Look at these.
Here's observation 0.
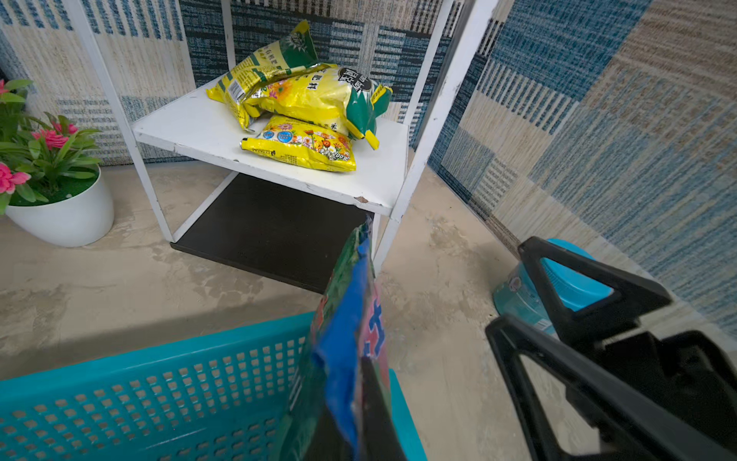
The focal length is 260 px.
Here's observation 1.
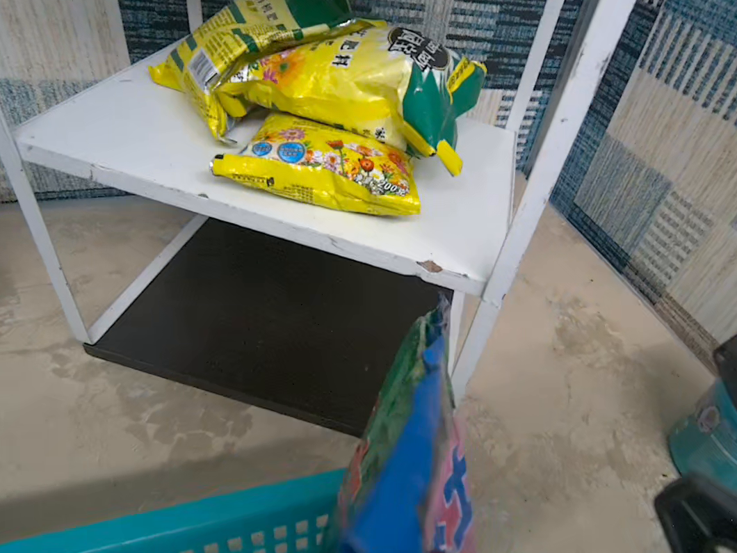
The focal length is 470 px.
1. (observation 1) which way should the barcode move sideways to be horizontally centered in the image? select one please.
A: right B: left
A: right
